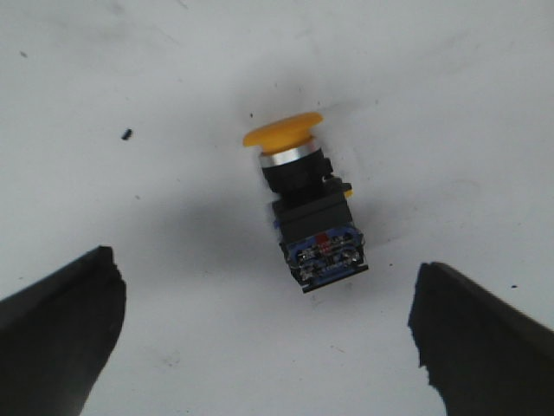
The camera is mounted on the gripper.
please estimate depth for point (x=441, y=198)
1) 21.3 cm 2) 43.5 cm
1
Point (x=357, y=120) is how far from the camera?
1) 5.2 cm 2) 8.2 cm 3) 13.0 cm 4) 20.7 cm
4
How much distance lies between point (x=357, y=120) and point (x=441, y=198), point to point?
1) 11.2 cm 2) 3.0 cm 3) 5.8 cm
3
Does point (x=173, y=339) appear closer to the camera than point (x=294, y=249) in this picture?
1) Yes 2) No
2
